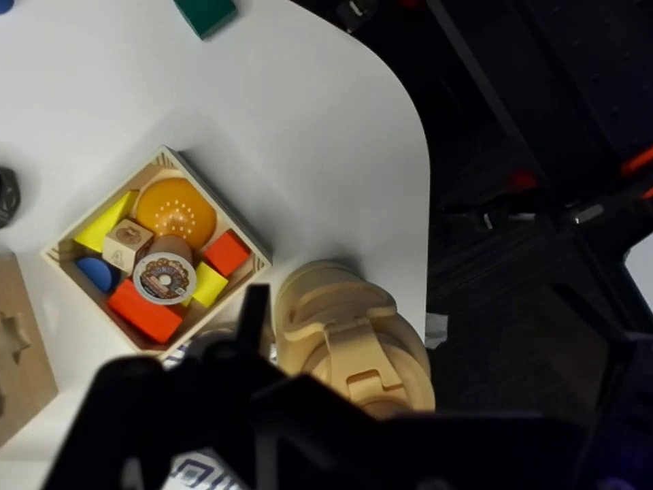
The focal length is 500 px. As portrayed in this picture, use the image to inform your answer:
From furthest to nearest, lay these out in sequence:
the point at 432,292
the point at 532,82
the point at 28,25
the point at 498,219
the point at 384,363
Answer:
the point at 432,292
the point at 28,25
the point at 498,219
the point at 532,82
the point at 384,363

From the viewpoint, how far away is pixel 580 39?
33.6 centimetres

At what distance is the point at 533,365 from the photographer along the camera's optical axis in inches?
55.29

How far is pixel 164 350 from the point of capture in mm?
414

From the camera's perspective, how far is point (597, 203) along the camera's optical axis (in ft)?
1.049

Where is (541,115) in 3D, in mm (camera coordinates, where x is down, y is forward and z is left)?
(-87, 339, -143)

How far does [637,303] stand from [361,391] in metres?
0.241

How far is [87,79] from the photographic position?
1.468ft

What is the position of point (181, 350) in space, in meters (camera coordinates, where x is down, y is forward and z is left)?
(0.095, 0.441, 0.129)

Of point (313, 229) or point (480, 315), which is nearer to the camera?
point (313, 229)

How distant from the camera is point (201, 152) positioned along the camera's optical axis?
0.464 m

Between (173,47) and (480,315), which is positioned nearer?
(173,47)

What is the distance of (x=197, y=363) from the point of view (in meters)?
0.112

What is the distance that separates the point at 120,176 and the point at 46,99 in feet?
0.308

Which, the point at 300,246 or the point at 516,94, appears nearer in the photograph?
the point at 516,94

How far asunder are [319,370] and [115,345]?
0.987 feet

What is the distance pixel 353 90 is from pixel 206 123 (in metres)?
0.142

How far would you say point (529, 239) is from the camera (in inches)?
54.20

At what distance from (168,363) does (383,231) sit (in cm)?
23.5

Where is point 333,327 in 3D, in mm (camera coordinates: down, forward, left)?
(42, 251, -3)

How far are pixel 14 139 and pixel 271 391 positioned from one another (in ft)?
1.517

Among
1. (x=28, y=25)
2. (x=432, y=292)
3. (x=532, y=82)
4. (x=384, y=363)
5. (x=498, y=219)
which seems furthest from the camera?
(x=432, y=292)

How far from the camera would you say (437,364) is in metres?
1.369
